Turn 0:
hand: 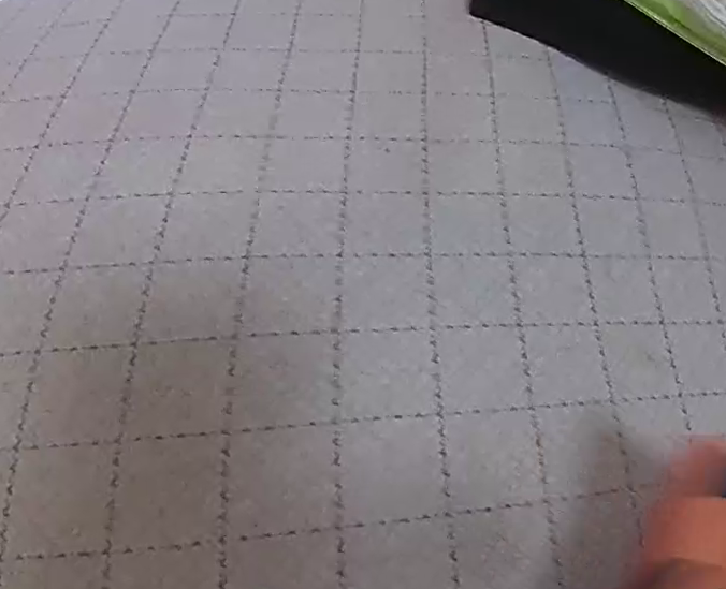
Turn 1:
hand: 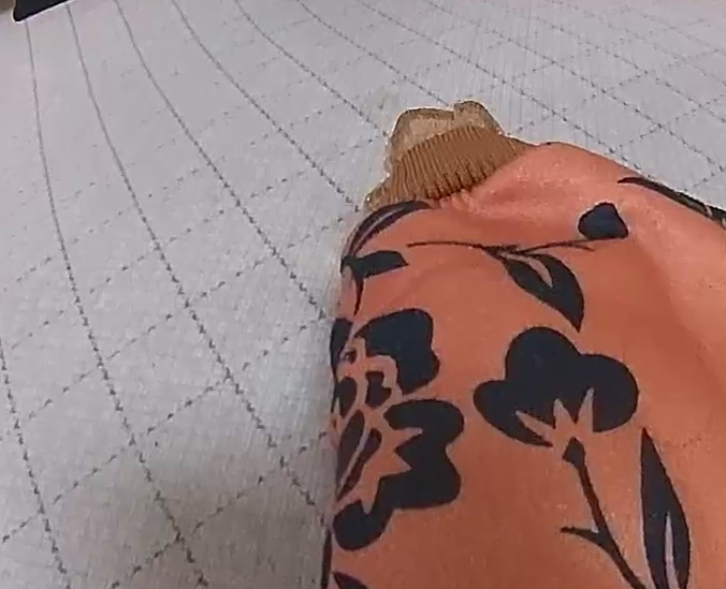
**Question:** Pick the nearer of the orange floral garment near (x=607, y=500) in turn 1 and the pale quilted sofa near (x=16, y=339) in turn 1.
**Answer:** The orange floral garment.

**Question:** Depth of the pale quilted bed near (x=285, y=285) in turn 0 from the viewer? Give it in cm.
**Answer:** 24.2 centimeters.

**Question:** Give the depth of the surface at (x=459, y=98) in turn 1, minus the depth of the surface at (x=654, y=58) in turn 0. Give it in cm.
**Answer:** -6.7 centimeters.

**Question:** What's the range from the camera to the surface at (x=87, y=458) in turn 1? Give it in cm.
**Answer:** 18.1 centimeters.

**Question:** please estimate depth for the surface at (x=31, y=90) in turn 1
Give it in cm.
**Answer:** 37.8 centimeters.

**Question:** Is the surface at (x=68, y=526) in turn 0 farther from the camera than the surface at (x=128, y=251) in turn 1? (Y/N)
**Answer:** N.

